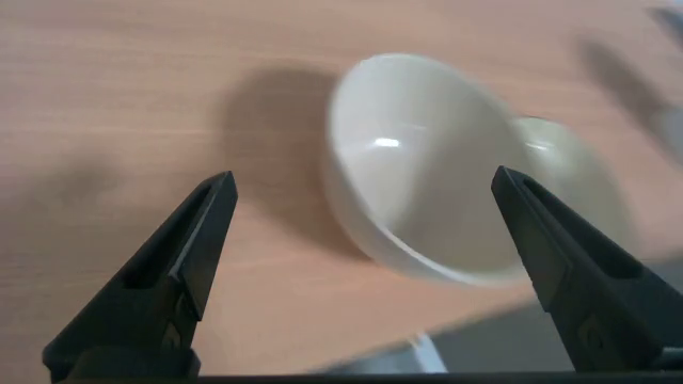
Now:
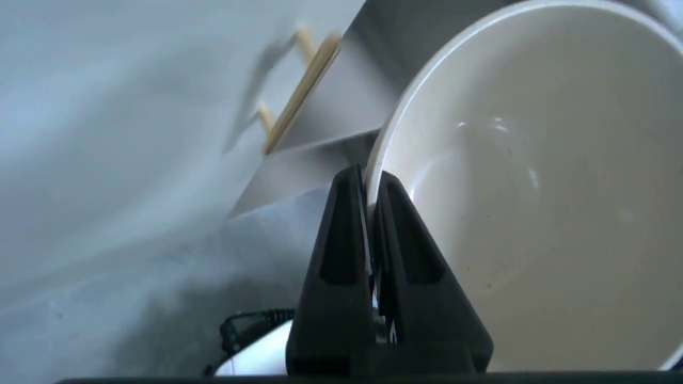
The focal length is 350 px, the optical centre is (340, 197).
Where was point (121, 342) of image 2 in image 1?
out of view
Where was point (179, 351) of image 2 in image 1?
out of view
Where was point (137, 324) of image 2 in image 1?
out of view
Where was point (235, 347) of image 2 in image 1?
out of view
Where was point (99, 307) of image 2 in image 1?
out of view
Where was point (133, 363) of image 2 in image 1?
out of view
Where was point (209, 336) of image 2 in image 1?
out of view
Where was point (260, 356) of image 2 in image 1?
out of view
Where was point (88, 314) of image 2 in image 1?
out of view
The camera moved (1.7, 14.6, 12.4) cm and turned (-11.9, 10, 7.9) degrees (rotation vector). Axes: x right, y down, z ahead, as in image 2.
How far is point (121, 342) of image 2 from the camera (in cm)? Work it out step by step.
In image 1: out of view, so can't triangulate
Estimated depth: about 63.6 cm
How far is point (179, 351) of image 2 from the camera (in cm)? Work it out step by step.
In image 1: out of view, so can't triangulate
Estimated depth: about 68.2 cm
